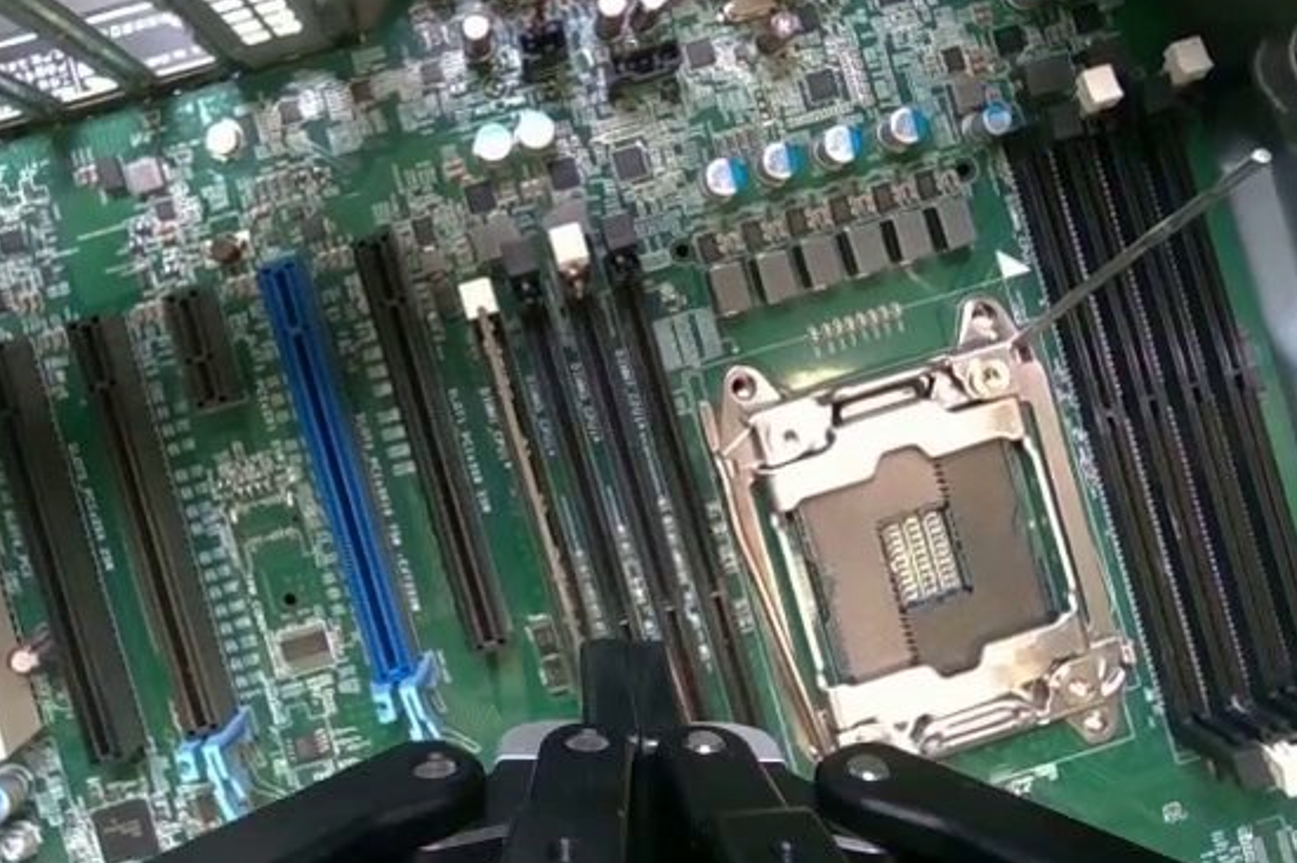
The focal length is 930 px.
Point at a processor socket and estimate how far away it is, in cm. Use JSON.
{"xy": [944, 602], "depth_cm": 20.3}
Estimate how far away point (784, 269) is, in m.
0.198
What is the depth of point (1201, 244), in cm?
20.4
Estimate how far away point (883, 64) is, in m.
0.207
